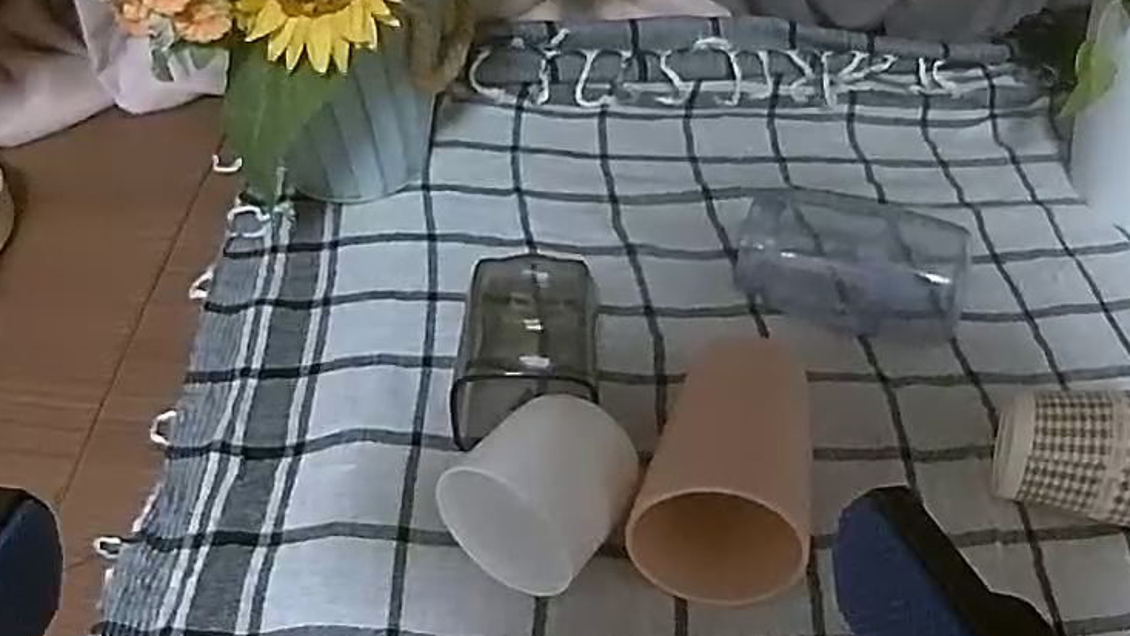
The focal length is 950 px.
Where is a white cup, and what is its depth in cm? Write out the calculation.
Location: (530, 504)
Endpoints: (490, 436), (600, 546)
Span in pixels = sqrt((600 - 490)^2 + (546 - 436)^2) = 156 px
Physical span ≈ 6.1 cm
Depth = focal length * physical span / span in pixels = 950 * 6.1 / 156 = 37.1 cm
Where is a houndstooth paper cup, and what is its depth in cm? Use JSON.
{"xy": [1112, 456], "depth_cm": 32.9}
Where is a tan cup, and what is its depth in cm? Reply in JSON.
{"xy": [744, 490], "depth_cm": 32.3}
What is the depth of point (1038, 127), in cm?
61.9
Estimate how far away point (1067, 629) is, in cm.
31.8
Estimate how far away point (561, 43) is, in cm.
67.5
